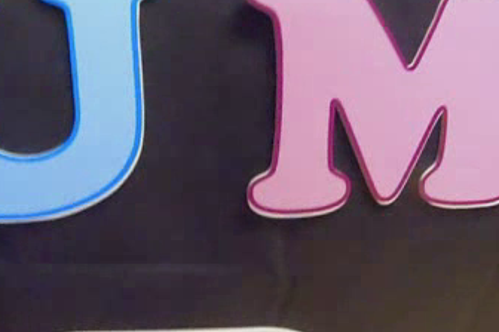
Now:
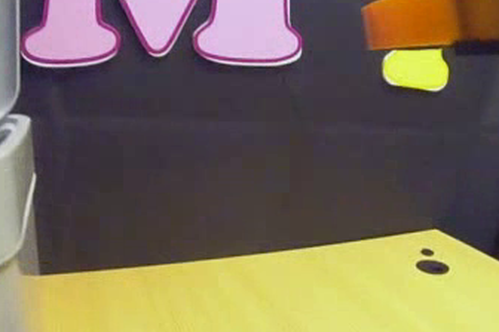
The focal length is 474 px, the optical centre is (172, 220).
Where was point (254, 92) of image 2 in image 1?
[470, 227]
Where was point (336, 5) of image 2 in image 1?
out of view
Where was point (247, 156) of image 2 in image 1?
[454, 288]
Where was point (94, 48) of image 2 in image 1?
[323, 196]
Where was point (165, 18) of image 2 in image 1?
[396, 162]
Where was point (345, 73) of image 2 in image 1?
out of view
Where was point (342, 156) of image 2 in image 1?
out of view
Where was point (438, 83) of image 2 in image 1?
out of view
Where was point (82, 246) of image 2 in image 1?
out of view
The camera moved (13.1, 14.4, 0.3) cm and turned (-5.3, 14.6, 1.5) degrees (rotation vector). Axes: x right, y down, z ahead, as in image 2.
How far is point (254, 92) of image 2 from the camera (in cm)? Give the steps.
Match in image 1: (470, 227)
Lens distortion: too large to triangulate
Depth: about 60.7 cm
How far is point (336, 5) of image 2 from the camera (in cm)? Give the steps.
Match in image 1: out of view, so can't triangulate
Depth: about 57.1 cm
